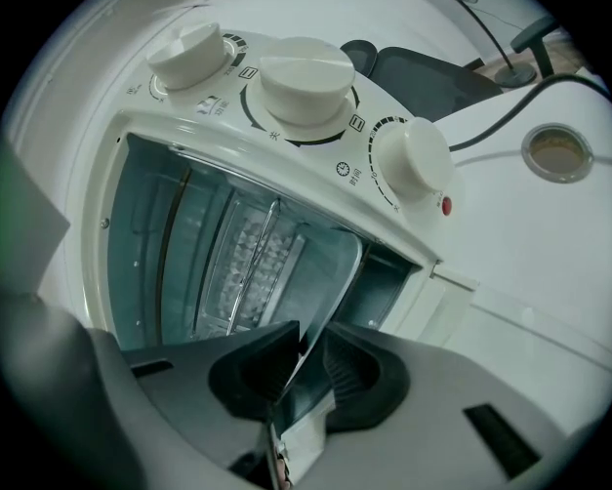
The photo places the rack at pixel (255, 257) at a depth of 30 cm.
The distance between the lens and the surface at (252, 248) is 30 cm.
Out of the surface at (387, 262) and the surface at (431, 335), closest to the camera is the surface at (431, 335).
